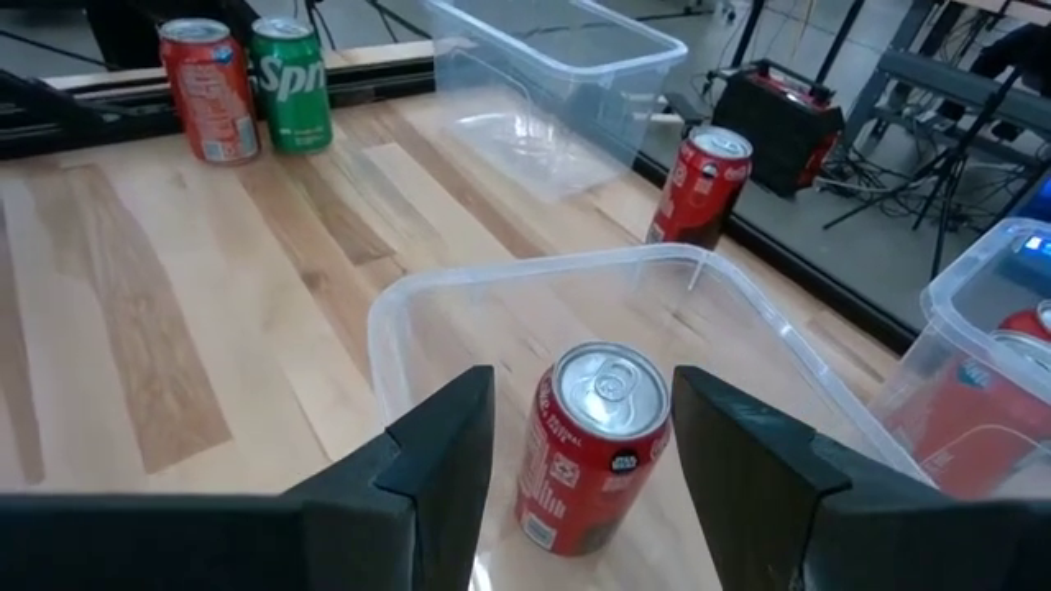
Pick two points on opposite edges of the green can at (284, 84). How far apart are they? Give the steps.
True span ≈ 6.6 cm
Edge pixels: (260, 90), (324, 77)
Span in pixels = √((324 − 260)² + (90 − 77)²) = 65 px
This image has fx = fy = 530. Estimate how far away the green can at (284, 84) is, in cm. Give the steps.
Distance = focal length × true span ÷ span in pixels = 530 × 6.6 ÷ 65 = 53.8 cm
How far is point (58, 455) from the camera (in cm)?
30.3
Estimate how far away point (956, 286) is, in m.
0.285
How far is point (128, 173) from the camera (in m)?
0.509
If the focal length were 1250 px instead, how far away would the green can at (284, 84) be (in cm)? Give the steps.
Distance = focal length × true span ÷ span in pixels = 1250 × 6.6 ÷ 65 = 126.9 cm
